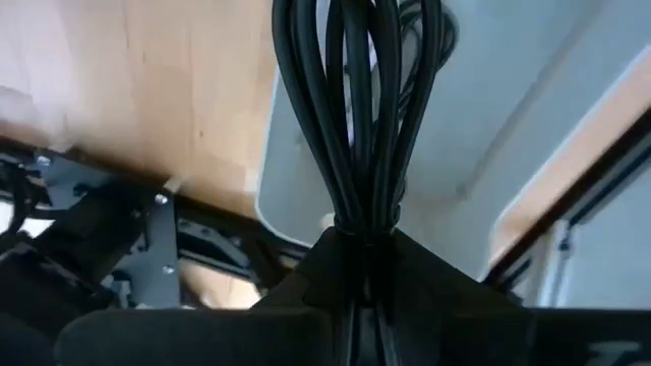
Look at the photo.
Input: What depth does the camera see the surface at (157, 43) at? A rough figure will do. Tell me briefly.
Output: 23 centimetres from the camera.
Input: From the viewpoint of this shot, is the surface at (404, 303) under 3 centimetres away?
Output: nope
Input: Compute the depth of the surface at (557, 301) in camera coordinates. A rough figure will do. Answer in a sentence.
Output: I'd say 28 centimetres.
